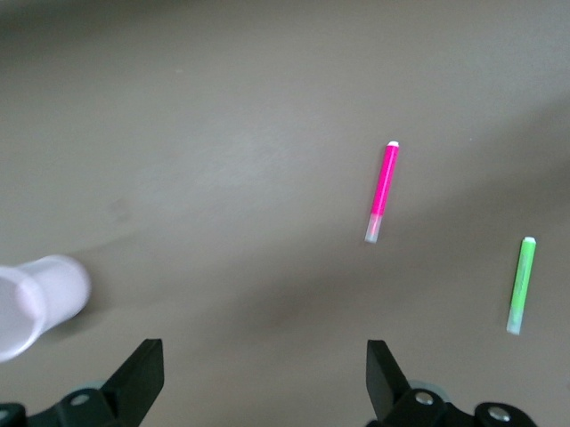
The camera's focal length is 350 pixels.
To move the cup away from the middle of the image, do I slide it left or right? left
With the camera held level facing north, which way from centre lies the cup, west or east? west
